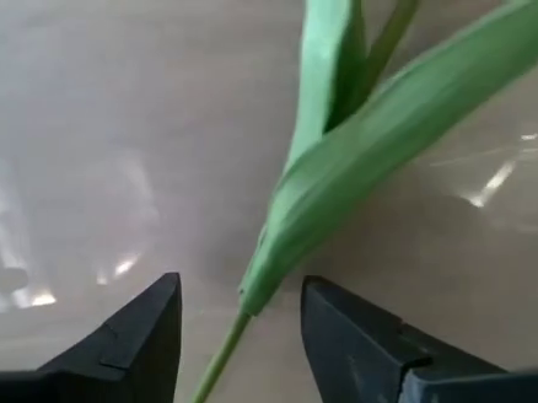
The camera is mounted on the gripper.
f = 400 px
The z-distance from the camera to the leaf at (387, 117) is eight centimetres.
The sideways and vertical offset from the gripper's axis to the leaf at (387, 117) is two centimetres to the right and five centimetres up.
